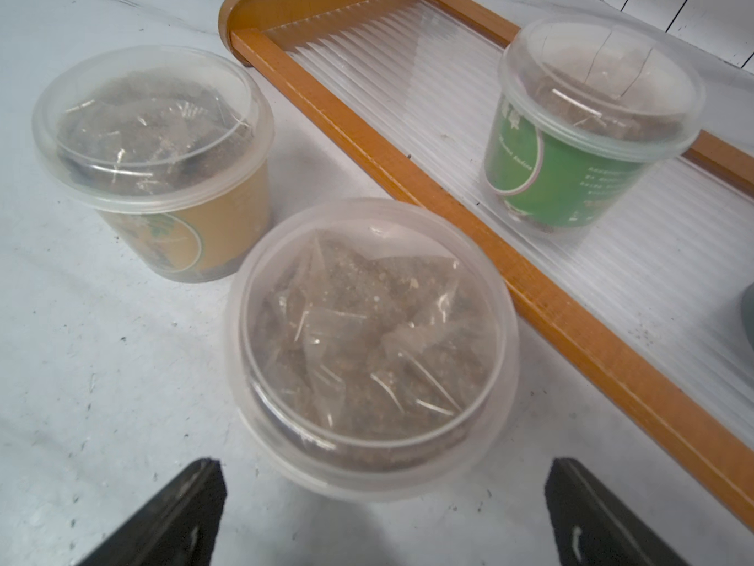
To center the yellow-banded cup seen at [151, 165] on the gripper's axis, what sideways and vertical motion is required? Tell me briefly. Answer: Go 0.079 m to the left and 0.061 m up.
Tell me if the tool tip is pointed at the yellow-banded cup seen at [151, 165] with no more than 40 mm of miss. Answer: nope
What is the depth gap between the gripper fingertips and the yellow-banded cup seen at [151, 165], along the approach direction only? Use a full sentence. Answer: Measured along the approach axis, the fingertips are short of the yellow-banded cup seen at [151, 165] by 0.060 m.
